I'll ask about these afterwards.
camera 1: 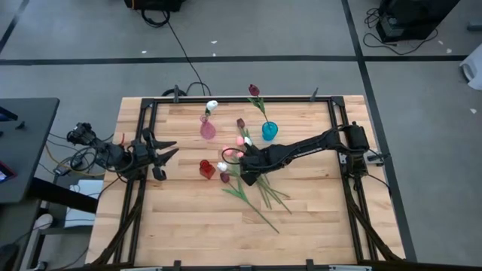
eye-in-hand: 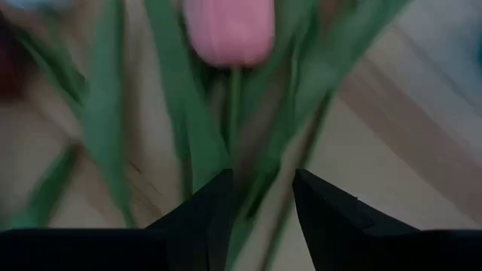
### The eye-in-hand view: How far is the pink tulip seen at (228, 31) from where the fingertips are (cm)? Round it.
6

